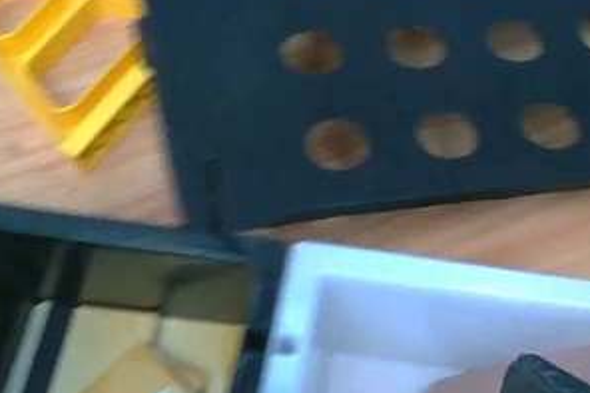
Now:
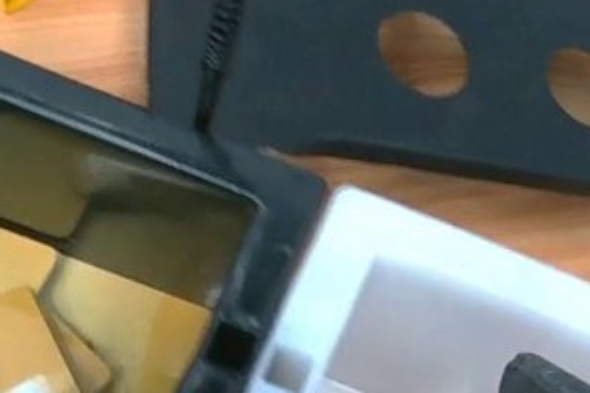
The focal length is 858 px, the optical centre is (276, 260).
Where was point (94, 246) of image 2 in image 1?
[175, 307]
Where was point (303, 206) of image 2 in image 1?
[276, 259]
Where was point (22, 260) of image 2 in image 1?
[136, 325]
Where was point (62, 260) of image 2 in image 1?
[160, 320]
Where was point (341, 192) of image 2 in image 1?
[296, 246]
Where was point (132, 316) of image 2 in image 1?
[208, 342]
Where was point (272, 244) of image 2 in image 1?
[264, 283]
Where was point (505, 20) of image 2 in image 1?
[384, 109]
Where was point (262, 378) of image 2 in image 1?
[272, 352]
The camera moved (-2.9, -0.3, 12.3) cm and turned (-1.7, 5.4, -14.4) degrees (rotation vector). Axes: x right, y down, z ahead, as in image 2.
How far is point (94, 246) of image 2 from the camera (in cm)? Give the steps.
In image 1: (175, 307)
Lens distortion: small
Without the rotation = (175, 307) rotated by (1.7, -5.4, 14.4) degrees = (87, 245)
Parallax in x = 87 - 94 = -7 px, too small to triangulate
Depth by eye ≈ 19.5 cm
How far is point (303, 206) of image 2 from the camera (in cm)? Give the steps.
In image 1: (276, 259)
Lens distortion: small
Without the rotation = (276, 259) rotated by (1.7, -5.4, 14.4) degrees = (199, 224)
Parallax in x = 199 - 303 = -104 px
Pixels from centre = 199 - 276 = -77 px
Depth = (focal length * move right - pixels from centre * move ahead) / parallax = (858 * (-2.9) - (-77) * 12.3) / (-104) = (-2488.2 - (-947.1)) / (-104) = -1541.1 / (-104) = 14.8 cm
